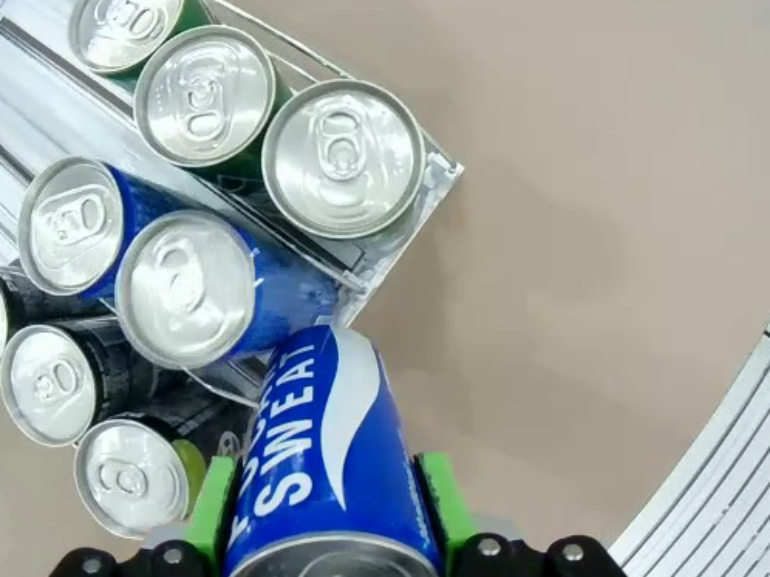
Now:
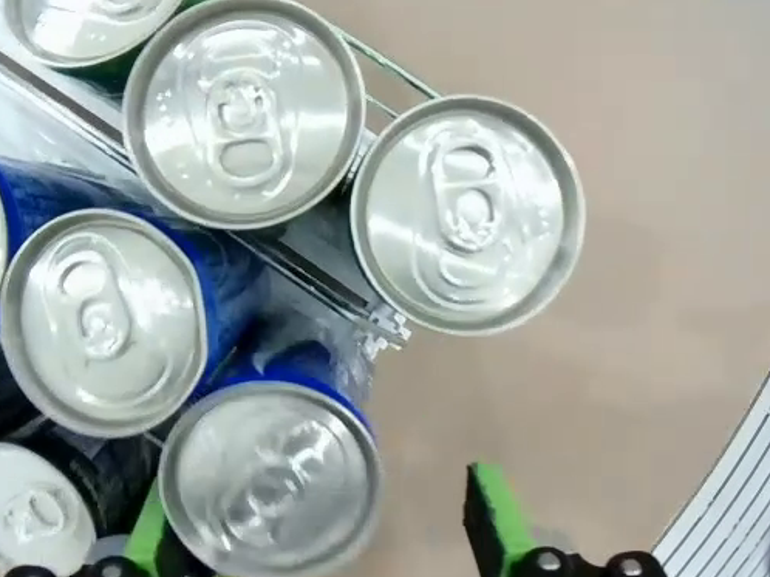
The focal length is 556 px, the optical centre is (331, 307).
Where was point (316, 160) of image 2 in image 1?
[246, 124]
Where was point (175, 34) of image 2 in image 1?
[167, 52]
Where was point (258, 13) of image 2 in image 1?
[218, 37]
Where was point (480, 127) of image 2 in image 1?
[353, 100]
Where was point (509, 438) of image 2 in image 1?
[479, 397]
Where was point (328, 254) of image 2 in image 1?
hidden
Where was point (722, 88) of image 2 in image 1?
[692, 86]
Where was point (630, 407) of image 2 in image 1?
[598, 379]
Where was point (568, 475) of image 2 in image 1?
[537, 439]
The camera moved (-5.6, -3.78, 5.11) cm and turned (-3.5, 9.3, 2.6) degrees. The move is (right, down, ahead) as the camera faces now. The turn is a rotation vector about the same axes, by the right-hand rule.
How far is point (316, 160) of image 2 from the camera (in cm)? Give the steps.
Match in image 1: (246, 124)
Lens distortion: too large to triangulate
Estimated depth ≈ 11.4 cm
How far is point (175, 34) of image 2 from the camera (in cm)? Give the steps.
Match in image 1: (167, 52)
Lens distortion: too large to triangulate
Estimated depth ≈ 11.0 cm
